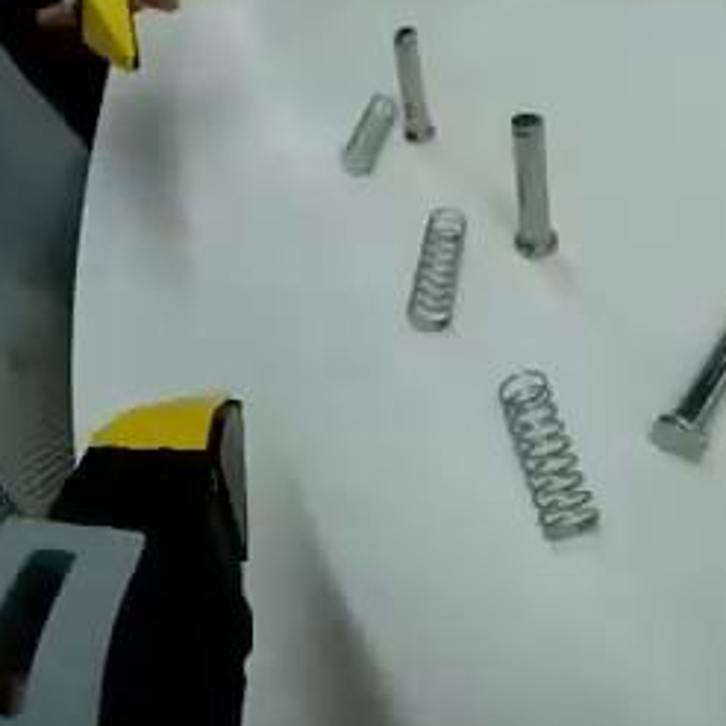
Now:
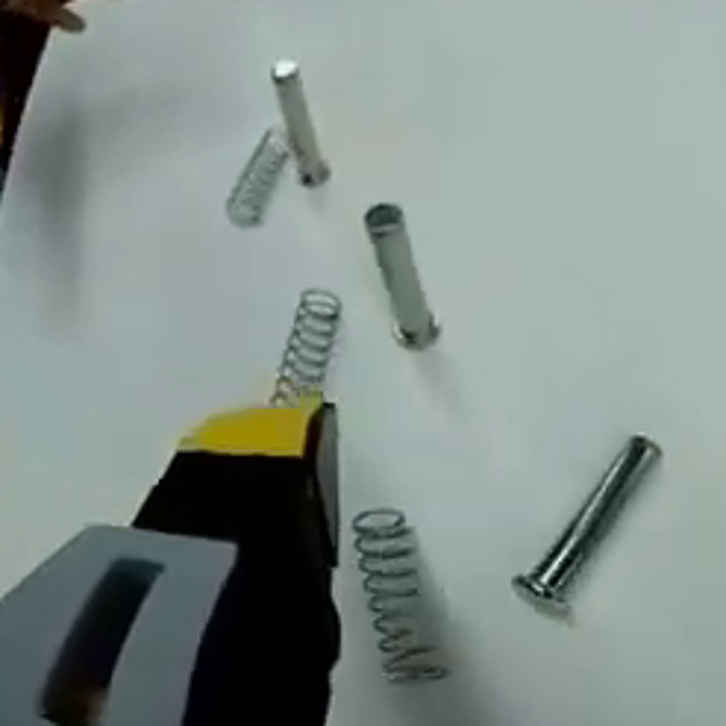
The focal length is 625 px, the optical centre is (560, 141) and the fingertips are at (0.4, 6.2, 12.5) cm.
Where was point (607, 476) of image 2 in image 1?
out of view
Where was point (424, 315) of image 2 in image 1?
[546, 228]
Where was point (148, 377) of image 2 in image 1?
[267, 310]
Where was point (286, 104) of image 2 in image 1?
[403, 60]
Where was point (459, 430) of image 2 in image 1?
[587, 312]
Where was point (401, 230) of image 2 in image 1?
[539, 136]
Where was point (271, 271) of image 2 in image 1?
[390, 207]
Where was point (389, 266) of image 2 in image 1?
[524, 172]
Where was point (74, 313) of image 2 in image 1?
[179, 258]
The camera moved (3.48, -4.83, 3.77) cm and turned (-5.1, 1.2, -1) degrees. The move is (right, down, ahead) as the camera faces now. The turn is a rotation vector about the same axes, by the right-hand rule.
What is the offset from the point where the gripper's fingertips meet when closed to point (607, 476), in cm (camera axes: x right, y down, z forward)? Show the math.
Match in image 1: out of view, so can't triangulate
Depth ≈ 15.9 cm
Right of the camera ≈ 1.3 cm
Down from the camera ≈ 9.5 cm
From the fingertips = (right, down, depth) − fingertips = (1.3, 9.5, 15.9) − (0.4, 6.2, 12.5) = (0.9, 3.3, 3.4) cm
Would closing now pinch that exact spot? no
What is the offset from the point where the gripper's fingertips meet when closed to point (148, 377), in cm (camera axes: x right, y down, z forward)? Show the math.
Match in image 1: (267, 310)
Lens distortion: too large to triangulate
Depth ≈ 18.2 cm
Right of the camera ≈ -15.2 cm
Down from the camera ≈ 8.8 cm
From the fingertips = (right, down, depth) − fingertips = (-15.2, 8.8, 18.2) − (0.4, 6.2, 12.5) = (-15.6, 2.6, 5.7) cm
Would closing now pinch that exact spot? no
